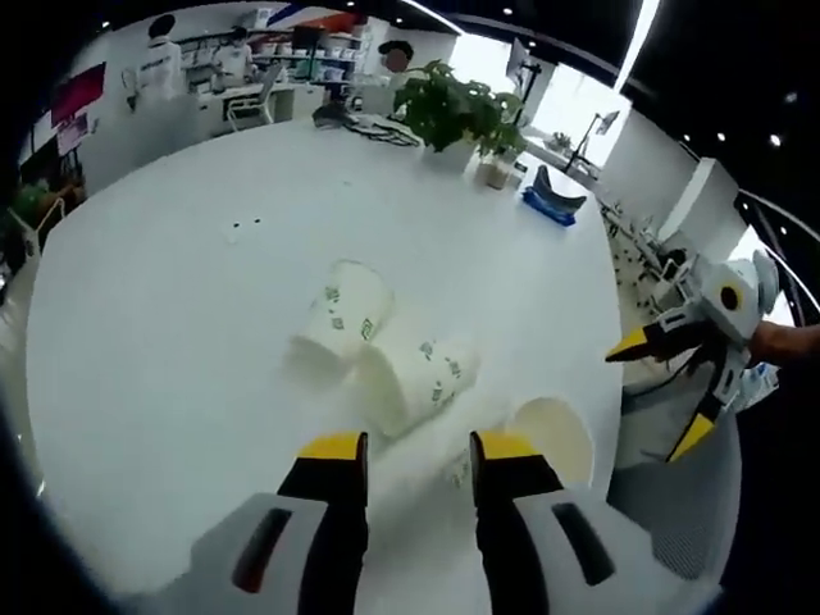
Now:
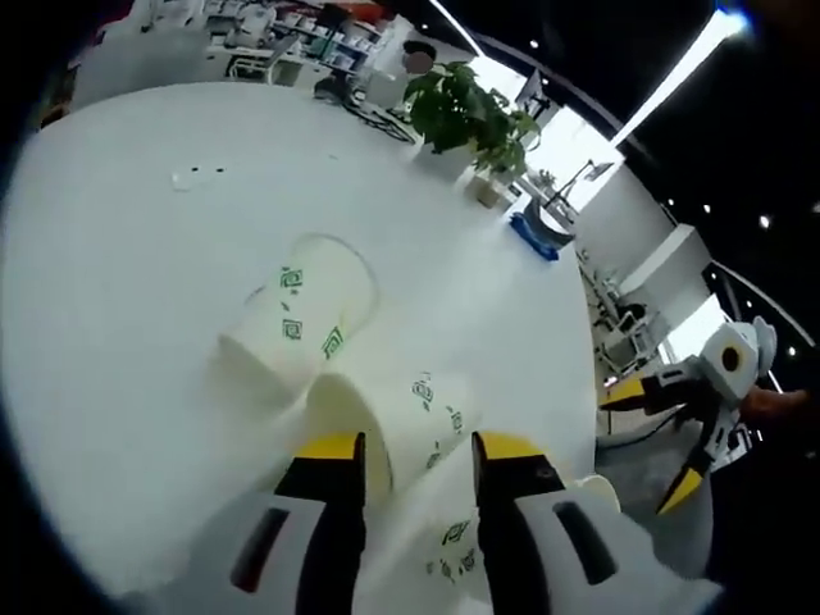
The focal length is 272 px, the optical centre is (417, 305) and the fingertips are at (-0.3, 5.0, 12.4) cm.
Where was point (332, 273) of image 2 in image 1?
[359, 283]
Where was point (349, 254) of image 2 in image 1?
[367, 271]
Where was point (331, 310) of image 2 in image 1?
[362, 308]
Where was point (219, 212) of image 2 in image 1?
[267, 253]
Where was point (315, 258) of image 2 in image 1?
[345, 277]
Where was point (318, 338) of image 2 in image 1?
[356, 327]
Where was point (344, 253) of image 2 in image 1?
[363, 271]
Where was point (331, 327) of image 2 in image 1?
[363, 319]
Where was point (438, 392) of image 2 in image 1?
[439, 349]
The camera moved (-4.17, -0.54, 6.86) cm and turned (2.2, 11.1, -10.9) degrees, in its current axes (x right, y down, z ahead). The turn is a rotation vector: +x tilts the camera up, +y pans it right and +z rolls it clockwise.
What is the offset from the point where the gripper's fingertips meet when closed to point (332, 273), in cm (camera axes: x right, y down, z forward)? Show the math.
Same point in image 1: (359, 283)
Lens distortion: too large to triangulate
Depth by eye ≈ 14.6 cm
Right of the camera ≈ -4.7 cm
Down from the camera ≈ -1.8 cm
From the fingertips = (right, down, depth) - fingertips = (-4.7, -1.8, 14.6) - (-0.3, 5.0, 12.4) = (-4.4, -6.8, 2.2) cm
Between the fingers? no
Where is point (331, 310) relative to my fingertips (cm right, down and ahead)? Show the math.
Same point in image 1: (362, 308)
Lens distortion: too large to triangulate
Depth by eye ≈ 14.0 cm
Right of the camera ≈ -4.6 cm
Down from the camera ≈ 0.3 cm
From the fingertips = (right, down, depth) - fingertips = (-4.6, 0.3, 14.0) - (-0.3, 5.0, 12.4) = (-4.3, -4.7, 1.6) cm
Between the fingers? no
